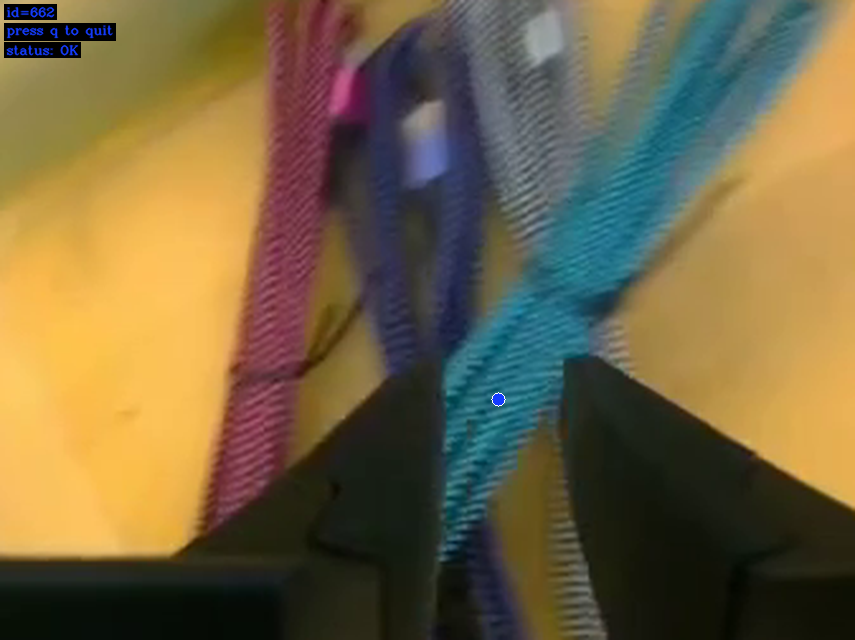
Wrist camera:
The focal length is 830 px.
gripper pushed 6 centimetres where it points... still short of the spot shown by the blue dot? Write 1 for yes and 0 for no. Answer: 0
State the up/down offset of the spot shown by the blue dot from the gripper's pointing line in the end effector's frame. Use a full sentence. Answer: Viewed through the wrist-mounted camera, the spot shown by the blue dot is displaced vertically from the gripper's boresight by 2.2 centimetres down.
